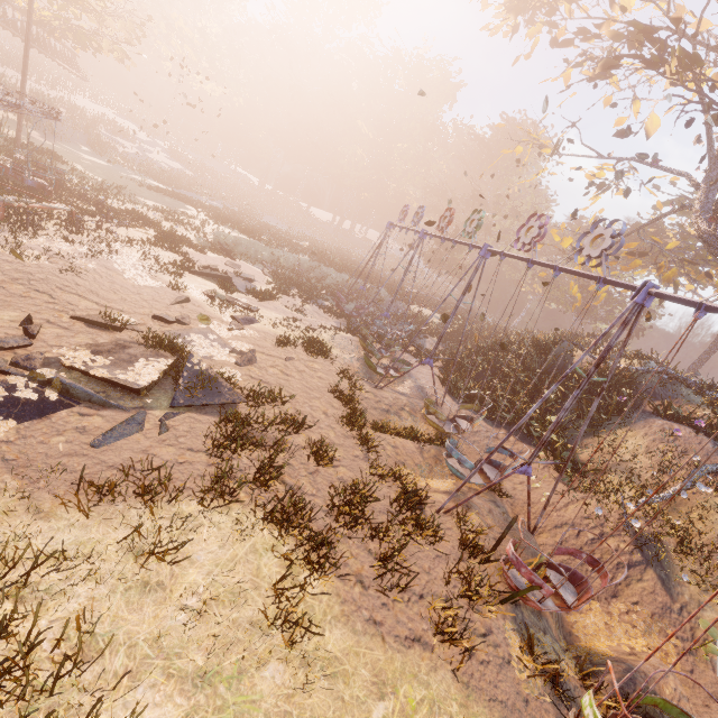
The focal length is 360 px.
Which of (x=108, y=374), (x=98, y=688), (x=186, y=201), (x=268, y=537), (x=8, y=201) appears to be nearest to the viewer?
(x=98, y=688)

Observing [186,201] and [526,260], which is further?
[186,201]

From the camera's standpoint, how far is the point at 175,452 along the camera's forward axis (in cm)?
670

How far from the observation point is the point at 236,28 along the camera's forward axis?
60.0m

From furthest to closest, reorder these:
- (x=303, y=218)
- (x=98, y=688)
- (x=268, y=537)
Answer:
(x=303, y=218) > (x=268, y=537) > (x=98, y=688)

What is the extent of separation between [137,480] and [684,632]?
12.1 m

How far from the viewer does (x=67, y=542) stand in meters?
4.61

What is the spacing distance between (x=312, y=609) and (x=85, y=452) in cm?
441

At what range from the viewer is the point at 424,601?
5.98 meters

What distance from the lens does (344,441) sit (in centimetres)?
940

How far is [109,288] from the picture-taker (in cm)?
1173

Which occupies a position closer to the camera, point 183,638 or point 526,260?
point 183,638

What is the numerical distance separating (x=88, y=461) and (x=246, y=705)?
166 inches

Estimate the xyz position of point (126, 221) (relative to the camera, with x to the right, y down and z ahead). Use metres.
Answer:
(-12.07, -7.12, 18.61)

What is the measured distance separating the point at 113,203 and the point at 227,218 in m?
11.3

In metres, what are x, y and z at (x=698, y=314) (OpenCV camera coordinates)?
(5.66, -0.74, 5.99)

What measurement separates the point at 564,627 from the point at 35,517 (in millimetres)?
10222

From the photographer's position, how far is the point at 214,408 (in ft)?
26.3

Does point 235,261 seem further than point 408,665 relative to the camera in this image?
Yes

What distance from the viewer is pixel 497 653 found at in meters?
5.60

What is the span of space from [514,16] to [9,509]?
2863cm

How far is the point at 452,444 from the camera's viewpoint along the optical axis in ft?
34.5

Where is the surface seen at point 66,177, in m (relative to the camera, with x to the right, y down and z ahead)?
(-18.11, -11.23, 22.25)
